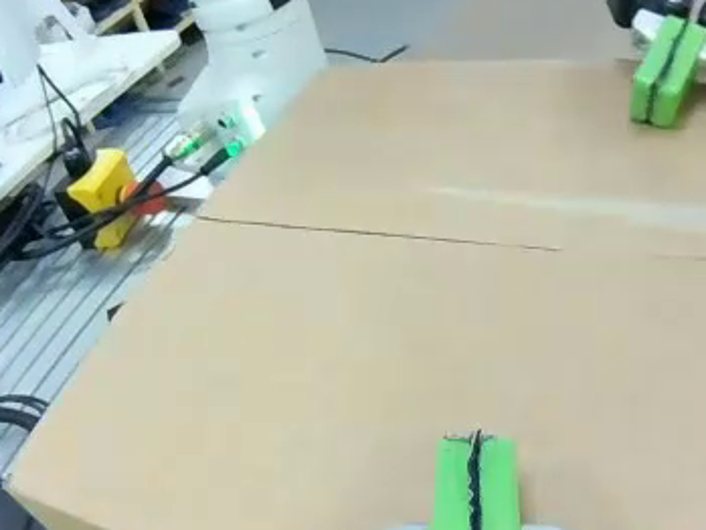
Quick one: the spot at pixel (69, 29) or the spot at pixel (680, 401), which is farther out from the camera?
The more distant is the spot at pixel (69, 29).
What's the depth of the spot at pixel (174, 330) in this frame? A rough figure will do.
Roughly 233 millimeters.
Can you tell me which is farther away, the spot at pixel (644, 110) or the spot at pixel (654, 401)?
the spot at pixel (644, 110)
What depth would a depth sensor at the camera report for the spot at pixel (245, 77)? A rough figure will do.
Depth: 694 millimeters.
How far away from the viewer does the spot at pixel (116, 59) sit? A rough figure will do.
Approximately 1004 millimeters.
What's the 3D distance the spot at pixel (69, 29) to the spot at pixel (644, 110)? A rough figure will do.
Approximately 1005 millimeters.
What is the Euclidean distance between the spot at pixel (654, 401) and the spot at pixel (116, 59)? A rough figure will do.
My estimate is 996 millimeters.
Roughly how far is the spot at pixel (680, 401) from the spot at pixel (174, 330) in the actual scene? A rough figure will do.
155 millimeters or so.
